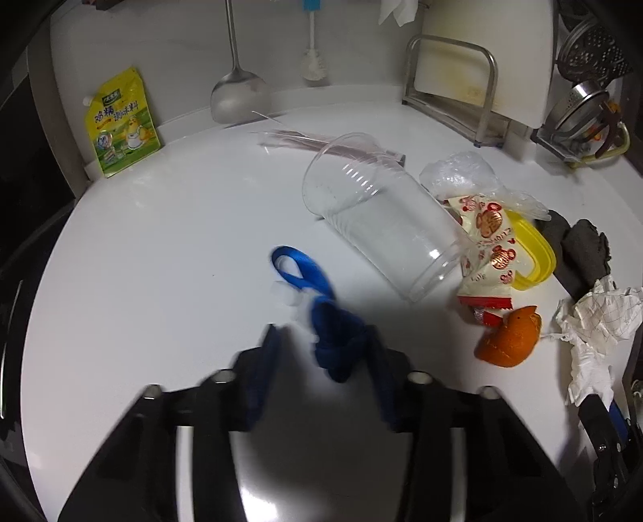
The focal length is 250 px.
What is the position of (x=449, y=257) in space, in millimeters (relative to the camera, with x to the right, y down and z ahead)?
(65, -6, 115)

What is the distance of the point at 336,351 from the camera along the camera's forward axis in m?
0.11

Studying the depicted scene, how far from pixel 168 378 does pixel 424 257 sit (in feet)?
0.52

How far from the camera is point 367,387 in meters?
0.11

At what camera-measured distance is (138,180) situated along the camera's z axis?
0.869 ft

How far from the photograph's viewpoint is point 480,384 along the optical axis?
10.7 centimetres

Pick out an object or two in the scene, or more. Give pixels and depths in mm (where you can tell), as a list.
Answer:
- yellow seasoning pouch [121,125]
- knotted blue ribbon [338,341]: 115 mm
- clear plastic cup [382,225]
- white counter [161,241]: 182 mm
- ladle [237,92]: 279 mm

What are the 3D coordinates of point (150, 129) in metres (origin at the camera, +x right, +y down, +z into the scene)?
(-0.292, -0.237, 0.293)

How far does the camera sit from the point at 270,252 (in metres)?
0.17

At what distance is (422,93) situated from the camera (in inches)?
14.54

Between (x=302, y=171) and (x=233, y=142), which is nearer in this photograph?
(x=302, y=171)

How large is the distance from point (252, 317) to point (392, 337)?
8.1 cm

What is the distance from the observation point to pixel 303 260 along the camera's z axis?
15.9cm

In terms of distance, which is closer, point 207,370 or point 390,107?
point 207,370

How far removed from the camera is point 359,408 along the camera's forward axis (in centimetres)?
10.7

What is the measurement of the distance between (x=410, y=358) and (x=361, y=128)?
1.036ft

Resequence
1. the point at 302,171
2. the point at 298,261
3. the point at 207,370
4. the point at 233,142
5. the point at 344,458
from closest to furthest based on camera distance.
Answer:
1. the point at 344,458
2. the point at 207,370
3. the point at 298,261
4. the point at 302,171
5. the point at 233,142

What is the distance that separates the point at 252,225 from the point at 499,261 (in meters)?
0.17
